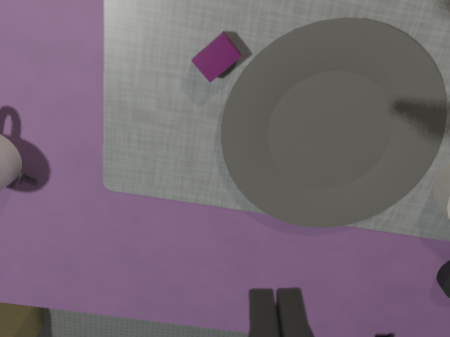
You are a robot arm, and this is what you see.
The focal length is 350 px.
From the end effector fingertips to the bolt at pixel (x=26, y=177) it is 41.7cm.
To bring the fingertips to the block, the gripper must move 3.1cm left, 3.2cm up and 26.9cm forward.
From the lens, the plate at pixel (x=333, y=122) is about 39.5cm away.
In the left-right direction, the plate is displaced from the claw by 9.9cm right.
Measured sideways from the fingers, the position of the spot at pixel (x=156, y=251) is 12.5cm left.
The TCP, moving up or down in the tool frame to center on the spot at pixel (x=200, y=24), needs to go 5.9cm up.
